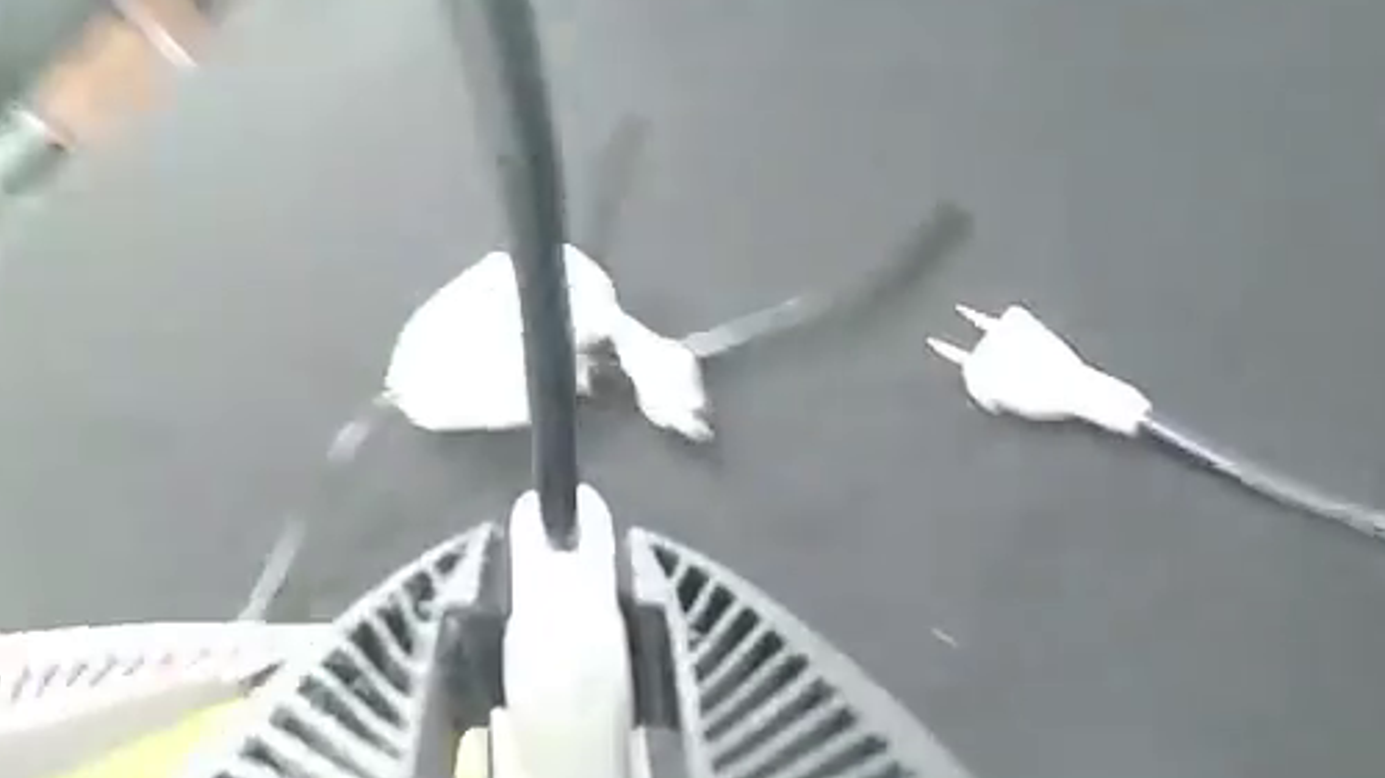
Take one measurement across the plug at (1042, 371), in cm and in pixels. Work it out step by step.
Real span ≈ 2.3 cm
Opposite edges: (1013, 413), (1065, 341)
Apparent span = sqrt((1065 - 1013)^2 + (413 - 341)^2) = 89 px
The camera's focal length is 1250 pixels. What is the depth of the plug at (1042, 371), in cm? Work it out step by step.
Distance from the camera = focal length * real span / apparent span = 1250 * 2.3 / 89 = 32.3 cm
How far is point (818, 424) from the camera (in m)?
0.329
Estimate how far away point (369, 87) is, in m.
0.555
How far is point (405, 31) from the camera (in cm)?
58.1
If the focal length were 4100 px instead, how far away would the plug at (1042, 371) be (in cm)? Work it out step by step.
Distance from the camera = focal length * real span / apparent span = 4100 * 2.3 / 89 = 106.0 cm
